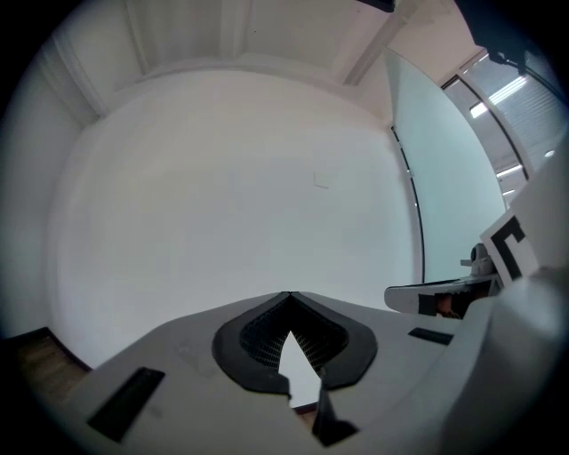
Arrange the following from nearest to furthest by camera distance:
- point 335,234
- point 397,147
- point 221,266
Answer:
point 221,266 < point 335,234 < point 397,147

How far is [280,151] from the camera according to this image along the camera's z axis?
646mm

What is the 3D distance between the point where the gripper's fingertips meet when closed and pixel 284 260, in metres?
0.460

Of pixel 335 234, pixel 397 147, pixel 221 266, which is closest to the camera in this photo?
pixel 221 266

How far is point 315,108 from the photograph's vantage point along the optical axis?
79.3 cm

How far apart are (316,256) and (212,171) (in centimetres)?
61.6

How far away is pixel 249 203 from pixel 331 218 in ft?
1.314

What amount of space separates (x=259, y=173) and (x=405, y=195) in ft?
3.824

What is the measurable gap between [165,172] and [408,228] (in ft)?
5.191

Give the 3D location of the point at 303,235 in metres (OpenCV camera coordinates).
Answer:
(0.076, 0.044, 0.601)

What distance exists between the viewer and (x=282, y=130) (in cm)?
67.6

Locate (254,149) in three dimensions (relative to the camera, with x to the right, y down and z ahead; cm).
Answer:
(-16.0, -38.3, 61.0)

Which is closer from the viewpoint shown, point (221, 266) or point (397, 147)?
point (221, 266)

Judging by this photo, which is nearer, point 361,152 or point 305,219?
point 305,219

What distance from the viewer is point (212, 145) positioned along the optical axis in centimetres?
55.7

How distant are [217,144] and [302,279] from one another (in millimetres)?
764

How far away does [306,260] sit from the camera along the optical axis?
586 millimetres

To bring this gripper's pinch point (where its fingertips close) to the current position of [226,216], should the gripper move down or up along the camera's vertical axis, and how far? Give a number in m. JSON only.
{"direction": "up", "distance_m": 0.094}

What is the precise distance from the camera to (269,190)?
1.951 ft

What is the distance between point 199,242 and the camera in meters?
0.481

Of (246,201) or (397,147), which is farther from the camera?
(397,147)

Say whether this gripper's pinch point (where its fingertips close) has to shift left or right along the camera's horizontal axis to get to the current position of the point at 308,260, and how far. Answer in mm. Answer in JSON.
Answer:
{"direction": "right", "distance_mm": 92}

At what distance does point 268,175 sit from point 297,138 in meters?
0.316

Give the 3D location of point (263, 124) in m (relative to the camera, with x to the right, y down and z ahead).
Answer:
(-0.130, -0.576, 0.651)

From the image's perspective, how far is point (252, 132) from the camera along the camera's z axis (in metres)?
0.624

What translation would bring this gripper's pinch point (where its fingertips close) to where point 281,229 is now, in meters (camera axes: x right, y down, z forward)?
(-0.031, -0.038, 0.469)

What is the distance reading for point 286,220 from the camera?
593 millimetres
